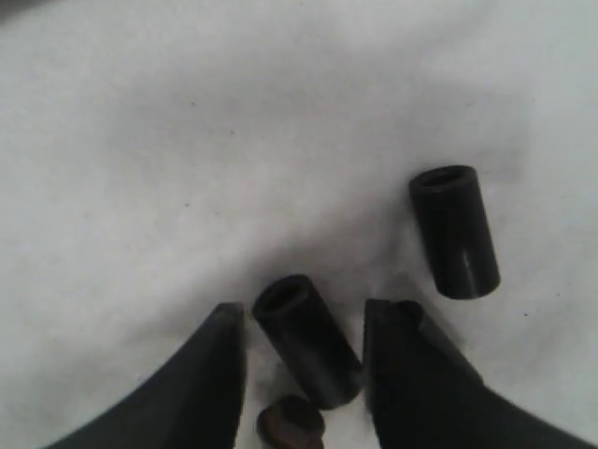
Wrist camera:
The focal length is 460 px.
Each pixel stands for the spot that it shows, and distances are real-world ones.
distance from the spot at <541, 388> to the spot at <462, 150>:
9.3 centimetres
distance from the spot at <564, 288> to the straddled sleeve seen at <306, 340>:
9.5 centimetres
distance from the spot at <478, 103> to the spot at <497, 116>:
0.8 centimetres
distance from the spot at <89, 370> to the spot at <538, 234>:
14.1 centimetres
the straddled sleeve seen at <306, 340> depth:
12.1 centimetres
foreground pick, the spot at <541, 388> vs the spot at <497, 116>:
The spot at <497, 116>
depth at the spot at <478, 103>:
13.6 centimetres
